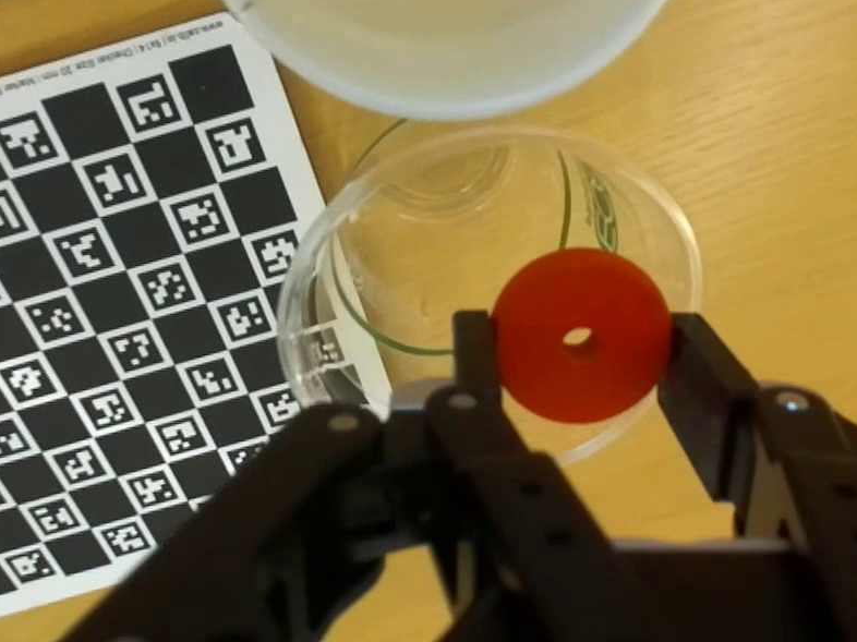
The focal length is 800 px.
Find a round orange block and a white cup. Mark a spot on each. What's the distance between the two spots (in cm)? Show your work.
Round orange block: pixel (584, 384), depth ≈ 16.6 cm
White cup: pixel (454, 26), depth ≈ 18.0 cm
Difference in the image plane ≈ 8.3 cm
Depth difference = 18.0 - 16.6 = 1.4 cm
Distance = sqrt(difference in the image plane^2 + depth difference^2) = sqrt(8.3^2 + 1.4^2) = 8.4 cm
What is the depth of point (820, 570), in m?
0.083
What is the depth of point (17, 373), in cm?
27.9
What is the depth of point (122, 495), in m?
0.307
